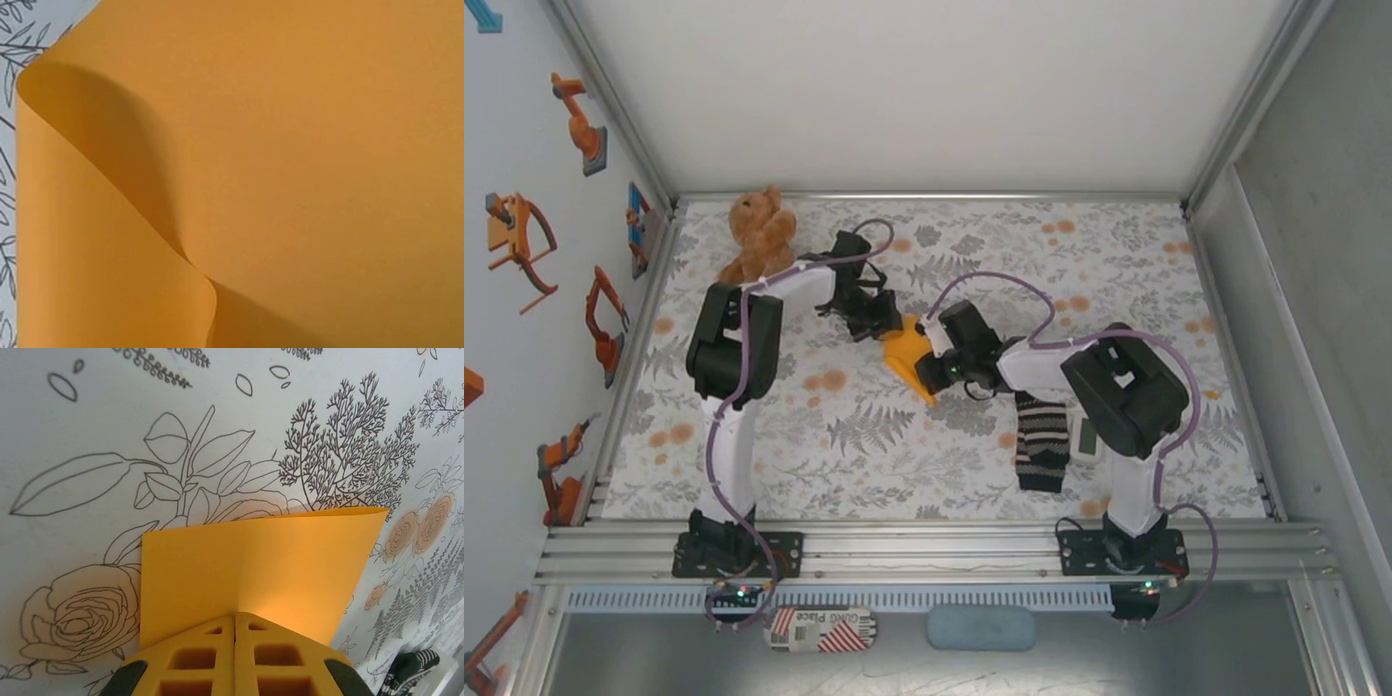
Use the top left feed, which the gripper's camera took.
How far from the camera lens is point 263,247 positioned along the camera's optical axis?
9.8 cm

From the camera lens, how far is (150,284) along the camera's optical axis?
0.100m

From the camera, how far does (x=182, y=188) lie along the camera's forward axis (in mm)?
104

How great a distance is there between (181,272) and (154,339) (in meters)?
0.012

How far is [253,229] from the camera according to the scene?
0.325 ft

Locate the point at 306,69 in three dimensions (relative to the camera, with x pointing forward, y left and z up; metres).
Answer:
(0.102, -0.012, 0.017)

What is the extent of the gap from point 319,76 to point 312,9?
0.012 m

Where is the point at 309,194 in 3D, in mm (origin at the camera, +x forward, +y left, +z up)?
(98, -12, -3)

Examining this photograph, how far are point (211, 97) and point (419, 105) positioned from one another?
0.035 metres

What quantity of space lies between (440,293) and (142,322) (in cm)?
4.7

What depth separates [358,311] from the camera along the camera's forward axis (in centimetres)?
9.1

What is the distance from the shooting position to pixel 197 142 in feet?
0.346

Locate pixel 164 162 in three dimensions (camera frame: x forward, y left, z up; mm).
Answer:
(106, 12, 2)

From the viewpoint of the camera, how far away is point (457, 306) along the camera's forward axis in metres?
0.087

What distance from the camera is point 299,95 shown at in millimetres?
102

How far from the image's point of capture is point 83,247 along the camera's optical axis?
102 millimetres

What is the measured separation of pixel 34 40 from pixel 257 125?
5.4 centimetres

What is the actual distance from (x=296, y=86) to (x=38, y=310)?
0.188 feet
